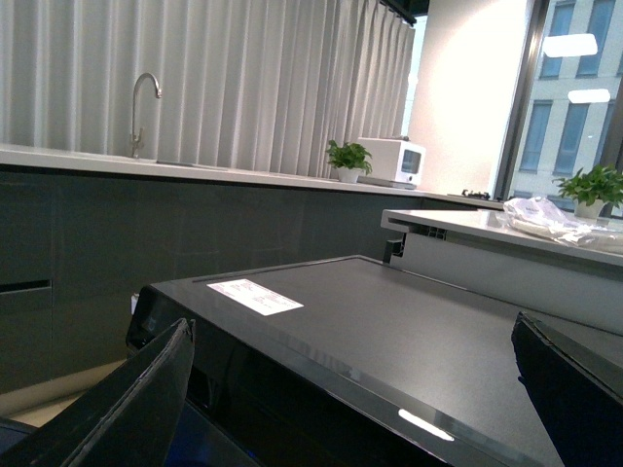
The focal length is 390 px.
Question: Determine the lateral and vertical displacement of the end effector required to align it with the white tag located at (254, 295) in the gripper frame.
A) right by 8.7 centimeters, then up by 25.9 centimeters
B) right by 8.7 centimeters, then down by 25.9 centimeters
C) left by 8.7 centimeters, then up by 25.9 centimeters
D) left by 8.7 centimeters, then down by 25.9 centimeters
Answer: D)

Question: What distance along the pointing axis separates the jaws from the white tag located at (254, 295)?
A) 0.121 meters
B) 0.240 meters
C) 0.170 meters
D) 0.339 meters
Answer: D)

